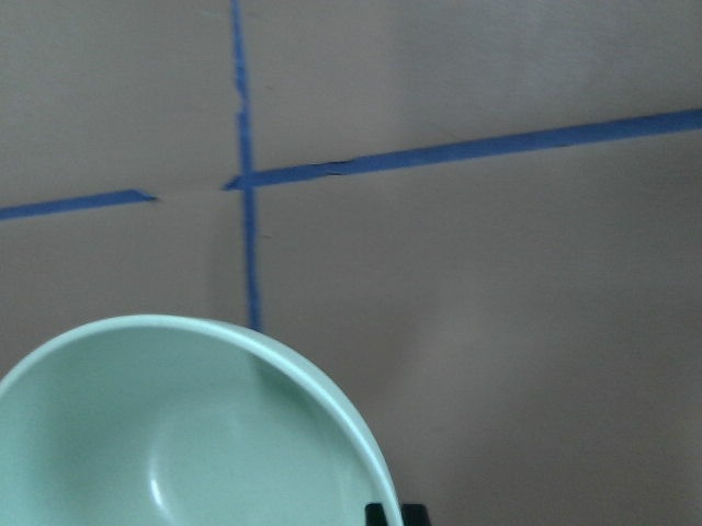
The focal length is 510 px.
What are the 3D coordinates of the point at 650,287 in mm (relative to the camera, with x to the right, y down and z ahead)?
(149, 13, 252)

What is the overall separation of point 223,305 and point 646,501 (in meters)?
0.26

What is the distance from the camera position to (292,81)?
32.2 centimetres

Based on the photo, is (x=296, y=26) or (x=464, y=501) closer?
(x=464, y=501)

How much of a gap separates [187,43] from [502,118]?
221 mm

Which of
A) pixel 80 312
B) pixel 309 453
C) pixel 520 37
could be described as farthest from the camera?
pixel 80 312

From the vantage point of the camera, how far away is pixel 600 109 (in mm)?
262

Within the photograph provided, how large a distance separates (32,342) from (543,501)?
378mm

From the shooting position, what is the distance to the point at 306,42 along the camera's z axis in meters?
0.32

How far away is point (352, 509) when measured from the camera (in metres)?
0.18

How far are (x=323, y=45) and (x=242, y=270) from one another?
0.494 ft

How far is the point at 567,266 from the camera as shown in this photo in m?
0.27

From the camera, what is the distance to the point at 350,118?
30.8cm

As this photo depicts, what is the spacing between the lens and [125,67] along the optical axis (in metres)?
0.37

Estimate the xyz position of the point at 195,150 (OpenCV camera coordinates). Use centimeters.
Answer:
(-10.7, -7.6, 34.6)

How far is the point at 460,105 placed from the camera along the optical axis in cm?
28.6

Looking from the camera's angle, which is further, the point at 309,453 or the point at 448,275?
the point at 448,275

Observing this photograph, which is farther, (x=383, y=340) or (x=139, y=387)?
(x=383, y=340)

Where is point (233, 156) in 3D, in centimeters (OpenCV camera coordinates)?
(-7.9, -7.0, 33.5)

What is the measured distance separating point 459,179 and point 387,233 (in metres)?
0.05

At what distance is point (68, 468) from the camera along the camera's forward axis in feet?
0.62

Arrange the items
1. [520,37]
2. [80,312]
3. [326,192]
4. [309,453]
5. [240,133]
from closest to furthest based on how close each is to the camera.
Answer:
[309,453], [520,37], [326,192], [240,133], [80,312]

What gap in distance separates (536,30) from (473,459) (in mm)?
236
